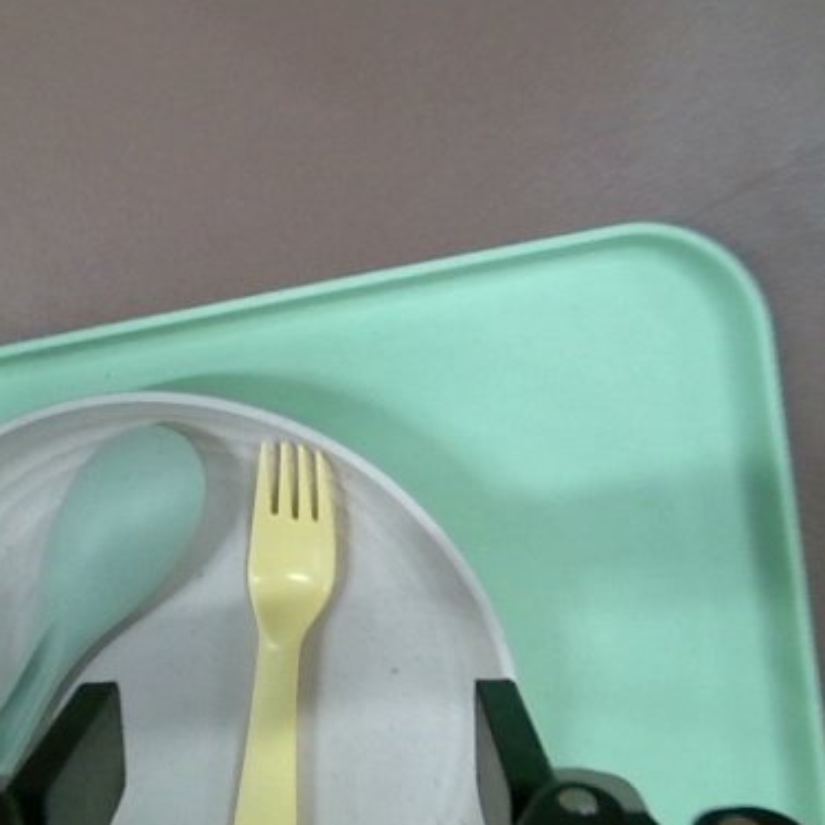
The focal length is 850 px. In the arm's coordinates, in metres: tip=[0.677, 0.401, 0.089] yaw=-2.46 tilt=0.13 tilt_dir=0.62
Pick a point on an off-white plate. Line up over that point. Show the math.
Off-white plate: pixel (404, 720)
Going straight down, the gripper lands at: (351, 576)
Error right in the picture ≈ 0.016 m
Error up in the picture ≈ -0.044 m
Picture right, in the arm's axes = (cos(yaw), sin(yaw)) = (cos(-2.46), sin(-2.46)) = (-0.777, -0.630)
Picture up, in the arm's axes = (-sin(yaw), cos(yaw)) = (0.630, -0.777)
Move = error right × picture right + error up × picture up = 0.016 × (-0.777, -0.630) + (-0.044) × (0.630, -0.777) = (-0.040, 0.024) m
Target = tip + move = (0.677, 0.401) + (-0.040, 0.024) = (0.637, 0.425) m
Length of the move = √((-0.040)² + 0.024²) = 0.047 m
Already lined up (within 0.02 m)? 0.047 ≥ 0.02, so no
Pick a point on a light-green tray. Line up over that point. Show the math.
Light-green tray: pixel (613, 446)
Going straight down, the gripper lands at: (351, 576)
Error right in the picture ≈ 0.075 m
Error up in the picture ≈ 0.038 m
Picture right, in the arm's axes = (cos(yaw), sin(yaw)) = (cos(-2.46), sin(-2.46)) = (-0.777, -0.630)
Picture up, in the arm's axes = (-sin(yaw), cos(yaw)) = (0.630, -0.777)
Move = error right × picture right + error up × picture up = 0.075 × (-0.777, -0.630) + 0.038 × (0.630, -0.777) = (-0.034, -0.077) m
Target = tip + move = (0.677, 0.401) + (-0.034, -0.077) = (0.643, 0.324) m
Length of the move = √((-0.034)² + (-0.077)²) = 0.084 m
Already lined up (within 0.02 m)? 0.084 ≥ 0.02, so no
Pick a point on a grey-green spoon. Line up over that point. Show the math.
Grey-green spoon: pixel (97, 556)
Going straight down, the gripper lands at: (351, 576)
Error right in the picture ≈ -0.065 m
Error up in the picture ≈ 0.013 m
Picture right, in the arm's axes = (cos(yaw), sin(yaw)) = (cos(-2.46), sin(-2.46)) = (-0.777, -0.630)
Picture up, in the arm's axes = (-sin(yaw), cos(yaw)) = (0.630, -0.777)
Move = error right × picture right + error up × picture up = -0.065 × (-0.777, -0.630) + 0.013 × (0.630, -0.777) = (0.059, 0.031) m
Target = tip + move = (0.677, 0.401) + (0.059, 0.031) = (0.736, 0.432) m
Length of the move = √(0.059² + 0.031²) = 0.067 m
Already lined up (within 0.02 m)? 0.067 ≥ 0.02, so no
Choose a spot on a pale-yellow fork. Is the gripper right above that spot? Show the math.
Pale-yellow fork: pixel (286, 643)
Going straight down, the gripper lands at: (351, 576)
Error right in the picture ≈ -0.018 m
Error up in the picture ≈ -0.018 m
Picture right, in the arm's axes = (cos(yaw), sin(yaw)) = (cos(-2.46), sin(-2.46)) = (-0.777, -0.630)
Picture up, in the arm's axes = (-sin(yaw), cos(yaw)) = (0.630, -0.777)
Move = error right × picture right + error up × picture up = -0.018 × (-0.777, -0.630) + (-0.018) × (0.630, -0.777) = (0.003, 0.025) m
Target = tip + move = (0.677, 0.401) + (0.003, 0.025) = (0.680, 0.426) m
Length of the move = √(0.003² + 0.025²) = 0.025 m
Lined up (within 0.02 m)? 0.025 ≥ 0.02, so no
